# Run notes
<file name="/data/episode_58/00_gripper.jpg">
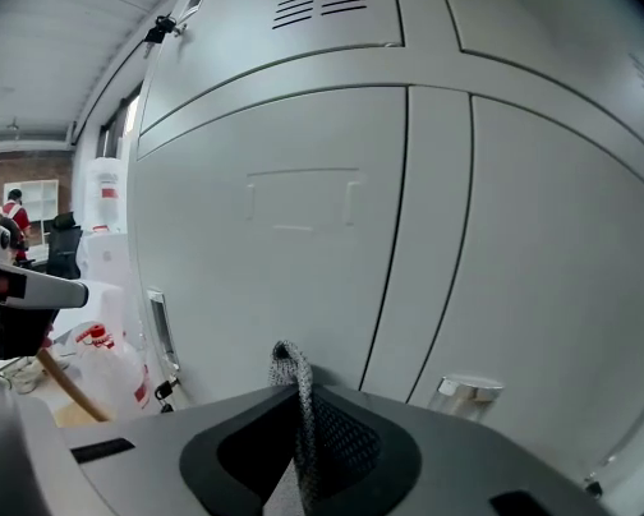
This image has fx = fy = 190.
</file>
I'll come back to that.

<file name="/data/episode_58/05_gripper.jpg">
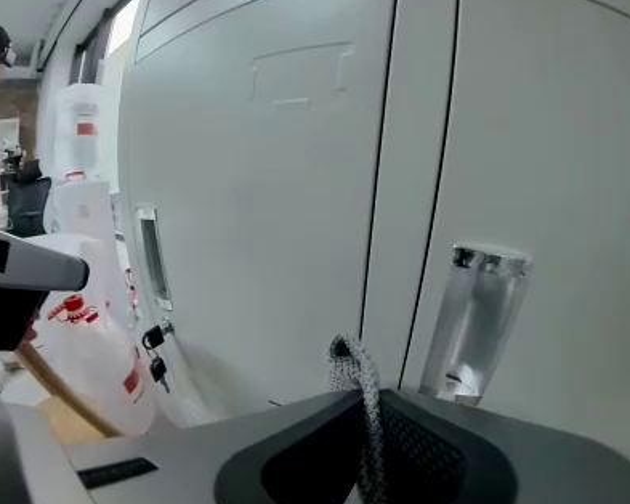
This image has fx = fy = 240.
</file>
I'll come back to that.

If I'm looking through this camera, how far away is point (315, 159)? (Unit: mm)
Approximately 130 mm.

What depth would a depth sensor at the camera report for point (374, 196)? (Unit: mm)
Approximately 120 mm.

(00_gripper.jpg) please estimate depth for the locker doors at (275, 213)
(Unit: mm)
Approximately 106 mm.

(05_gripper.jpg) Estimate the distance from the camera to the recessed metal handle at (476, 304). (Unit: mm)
Approximately 105 mm.

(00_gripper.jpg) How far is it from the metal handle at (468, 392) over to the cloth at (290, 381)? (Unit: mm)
Approximately 105 mm.

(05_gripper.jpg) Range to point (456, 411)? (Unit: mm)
Approximately 69 mm.

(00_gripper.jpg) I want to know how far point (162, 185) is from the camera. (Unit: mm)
Approximately 140 mm.

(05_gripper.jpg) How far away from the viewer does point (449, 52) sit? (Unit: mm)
Approximately 84 mm.

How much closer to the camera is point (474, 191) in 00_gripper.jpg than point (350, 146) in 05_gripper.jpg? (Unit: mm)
45 mm.

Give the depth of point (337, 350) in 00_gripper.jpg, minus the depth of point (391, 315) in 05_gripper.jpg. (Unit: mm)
-27 mm.

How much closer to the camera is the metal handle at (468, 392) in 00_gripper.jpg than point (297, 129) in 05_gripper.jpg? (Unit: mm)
52 mm.

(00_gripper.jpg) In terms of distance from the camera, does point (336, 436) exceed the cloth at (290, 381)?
No.

